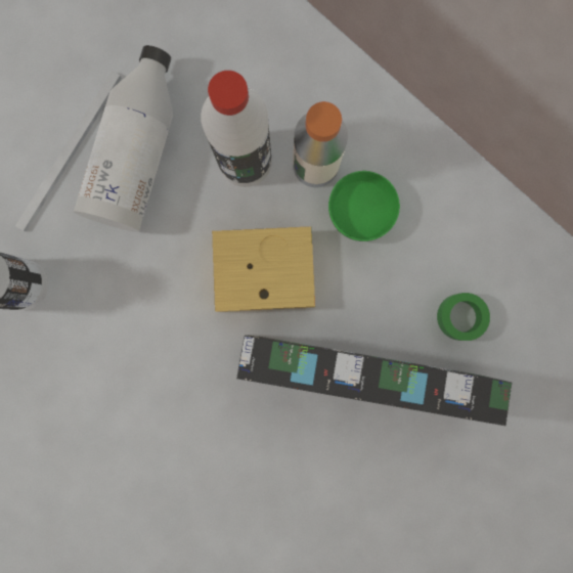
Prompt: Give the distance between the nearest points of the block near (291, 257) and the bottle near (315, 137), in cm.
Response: 4.7

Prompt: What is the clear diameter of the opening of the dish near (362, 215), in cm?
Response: 7.0

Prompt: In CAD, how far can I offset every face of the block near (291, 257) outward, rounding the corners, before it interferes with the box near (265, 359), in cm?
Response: 2.5

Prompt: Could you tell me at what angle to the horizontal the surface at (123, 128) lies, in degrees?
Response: 2

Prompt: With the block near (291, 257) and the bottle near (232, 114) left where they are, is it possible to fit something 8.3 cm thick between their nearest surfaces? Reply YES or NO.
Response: NO

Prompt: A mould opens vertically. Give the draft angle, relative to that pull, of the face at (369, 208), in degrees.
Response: 90

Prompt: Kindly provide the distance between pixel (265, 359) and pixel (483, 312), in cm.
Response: 22.9

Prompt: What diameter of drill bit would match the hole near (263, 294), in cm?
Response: 1.1

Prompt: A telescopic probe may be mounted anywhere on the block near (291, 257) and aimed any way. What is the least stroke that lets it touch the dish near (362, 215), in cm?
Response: 2.2

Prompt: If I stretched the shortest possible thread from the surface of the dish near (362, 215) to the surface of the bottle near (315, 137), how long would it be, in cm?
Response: 0.8

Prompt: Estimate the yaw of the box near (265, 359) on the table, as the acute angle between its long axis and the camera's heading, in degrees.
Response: 80

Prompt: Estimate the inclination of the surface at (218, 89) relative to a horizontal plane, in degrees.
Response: 0

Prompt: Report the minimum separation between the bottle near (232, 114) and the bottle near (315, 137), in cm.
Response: 2.2

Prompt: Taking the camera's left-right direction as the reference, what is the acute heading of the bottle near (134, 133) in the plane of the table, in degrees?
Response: 75

